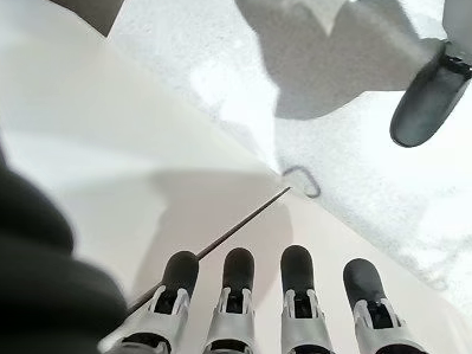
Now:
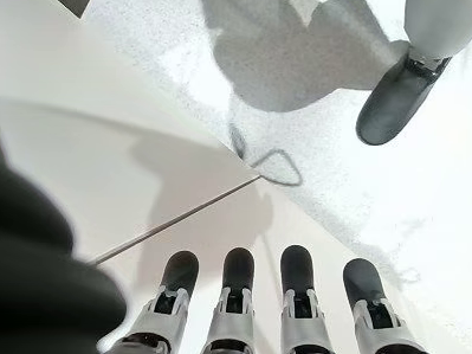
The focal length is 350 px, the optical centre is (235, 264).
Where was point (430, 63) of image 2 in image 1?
[468, 58]
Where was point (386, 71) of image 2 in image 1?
[419, 70]
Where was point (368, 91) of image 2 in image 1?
[401, 92]
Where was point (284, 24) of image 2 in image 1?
[310, 30]
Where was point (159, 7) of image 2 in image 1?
[183, 23]
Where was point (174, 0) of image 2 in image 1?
[198, 15]
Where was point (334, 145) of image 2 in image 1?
[366, 148]
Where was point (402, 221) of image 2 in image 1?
[443, 224]
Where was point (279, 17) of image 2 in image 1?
[305, 23]
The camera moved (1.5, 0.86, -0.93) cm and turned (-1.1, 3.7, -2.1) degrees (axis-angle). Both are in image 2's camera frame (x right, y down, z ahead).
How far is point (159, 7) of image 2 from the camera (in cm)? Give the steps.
In image 1: (183, 23)
Lens distortion: small
With the camera's turn undone = (183, 23) rotated by (1.1, -3.7, 2.1) degrees = (168, 8)
Parallax in x = 168 - 159 = 9 px, too small to triangulate
Estimated depth ≈ 52.6 cm
